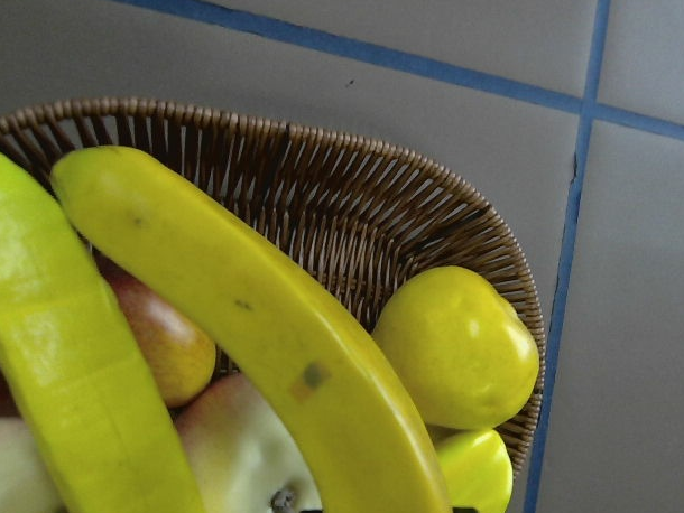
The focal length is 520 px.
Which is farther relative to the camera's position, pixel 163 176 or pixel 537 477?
pixel 537 477

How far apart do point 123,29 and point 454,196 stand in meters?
0.18

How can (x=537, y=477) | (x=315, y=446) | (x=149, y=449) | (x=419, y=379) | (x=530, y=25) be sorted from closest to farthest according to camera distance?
(x=315, y=446) → (x=149, y=449) → (x=419, y=379) → (x=530, y=25) → (x=537, y=477)

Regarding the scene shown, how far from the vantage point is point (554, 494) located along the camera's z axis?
1.170ft

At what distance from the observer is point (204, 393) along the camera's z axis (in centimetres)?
20.2

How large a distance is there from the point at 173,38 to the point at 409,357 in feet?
0.63

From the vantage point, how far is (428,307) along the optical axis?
0.775 feet

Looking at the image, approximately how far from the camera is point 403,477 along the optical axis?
0.12 meters

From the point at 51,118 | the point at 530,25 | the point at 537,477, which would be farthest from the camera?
the point at 537,477

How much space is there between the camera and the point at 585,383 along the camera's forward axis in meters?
0.36

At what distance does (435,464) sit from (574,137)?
287mm

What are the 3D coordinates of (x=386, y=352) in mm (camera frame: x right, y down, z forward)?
(21, 45, 242)

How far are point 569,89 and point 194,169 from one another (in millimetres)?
252

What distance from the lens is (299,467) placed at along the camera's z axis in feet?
0.62

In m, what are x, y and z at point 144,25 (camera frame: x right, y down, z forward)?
(-0.095, -0.111, 0.249)

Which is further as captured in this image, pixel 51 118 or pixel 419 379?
pixel 419 379

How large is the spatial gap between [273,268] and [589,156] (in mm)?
298

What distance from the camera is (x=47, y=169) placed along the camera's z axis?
0.662 ft

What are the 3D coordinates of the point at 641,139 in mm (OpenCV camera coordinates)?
(212, -83, 366)

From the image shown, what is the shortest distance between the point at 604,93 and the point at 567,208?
0.274 ft

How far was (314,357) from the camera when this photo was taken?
124mm

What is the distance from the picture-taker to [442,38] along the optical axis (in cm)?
30.6

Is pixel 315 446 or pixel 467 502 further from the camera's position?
pixel 467 502
